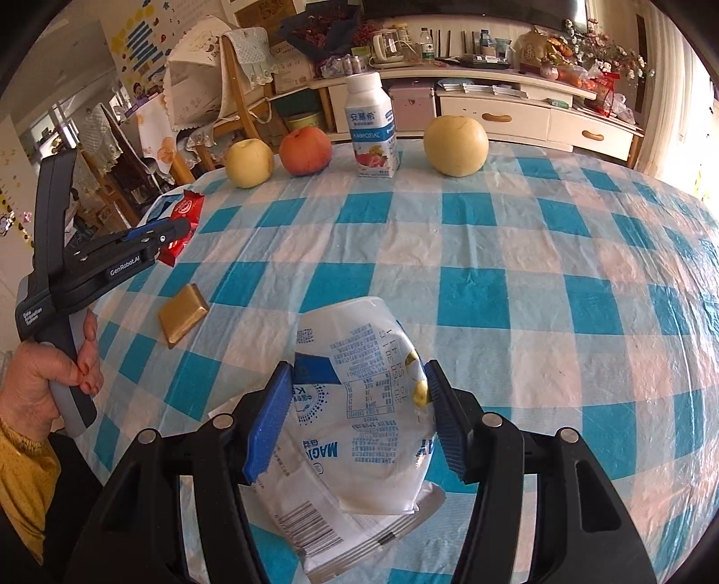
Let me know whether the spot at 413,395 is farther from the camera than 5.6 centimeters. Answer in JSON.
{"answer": true}
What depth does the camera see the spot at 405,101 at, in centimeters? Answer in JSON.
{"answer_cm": 105}
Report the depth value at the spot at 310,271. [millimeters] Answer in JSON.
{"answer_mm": 251}
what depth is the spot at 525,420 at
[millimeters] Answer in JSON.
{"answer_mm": 139}
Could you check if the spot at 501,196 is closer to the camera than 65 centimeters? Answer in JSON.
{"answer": true}
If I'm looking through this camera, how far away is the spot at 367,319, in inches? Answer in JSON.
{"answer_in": 4}
